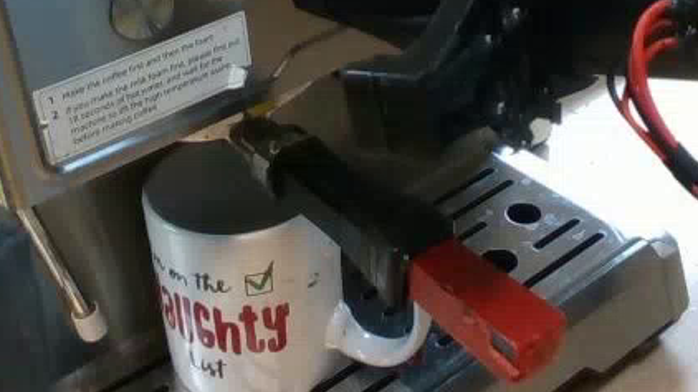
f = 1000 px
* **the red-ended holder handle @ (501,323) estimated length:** 5 centimeters
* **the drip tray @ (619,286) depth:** 49 centimeters
